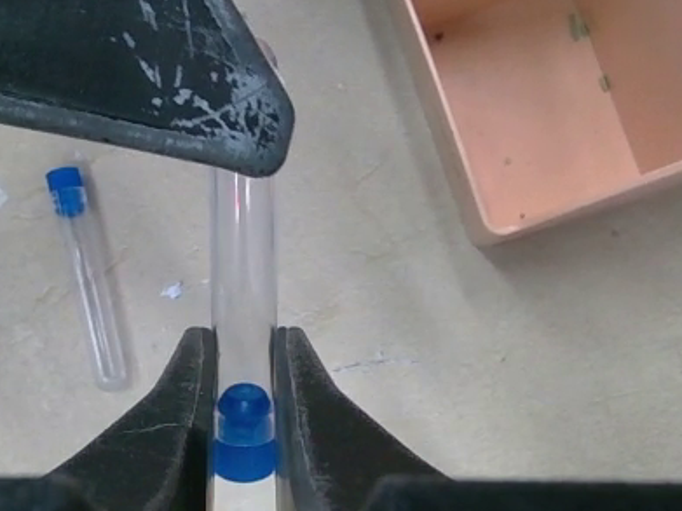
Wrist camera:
1. Estimate the camera's range to point 32,173.
That's 283 millimetres.
2. From the camera, how far is point 177,470?
Looks like 77 millimetres.
3. Looking at this photo, is point 140,74 farther from the camera than point 309,339?
No.
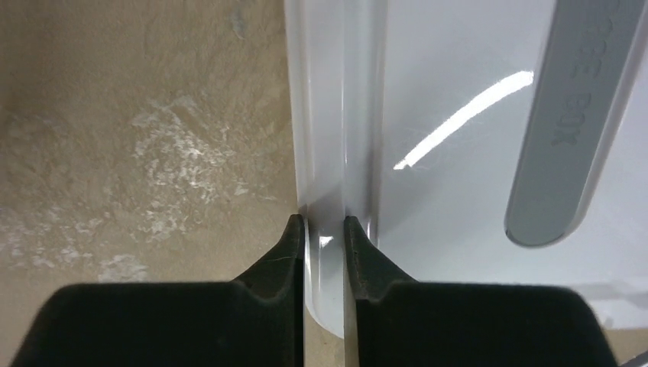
4. Estimate the camera's range to point 42,211.
That's 148 millimetres.
5. From the camera, how far is point 628,17?
Looks like 130 millimetres.
6. Looking at this photo, is point 354,24 farther from the camera than point 128,272?
No.
